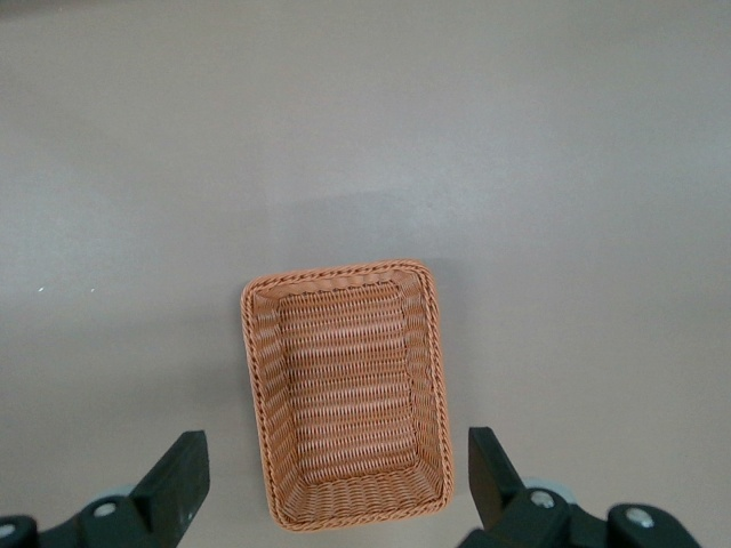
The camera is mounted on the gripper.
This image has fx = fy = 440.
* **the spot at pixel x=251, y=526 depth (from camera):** 63.2 cm
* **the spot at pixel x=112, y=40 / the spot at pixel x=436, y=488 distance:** 73.2 cm
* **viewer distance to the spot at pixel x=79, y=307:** 60.1 cm
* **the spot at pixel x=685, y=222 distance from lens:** 61.9 cm
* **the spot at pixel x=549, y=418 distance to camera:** 63.6 cm
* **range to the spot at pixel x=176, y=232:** 59.7 cm
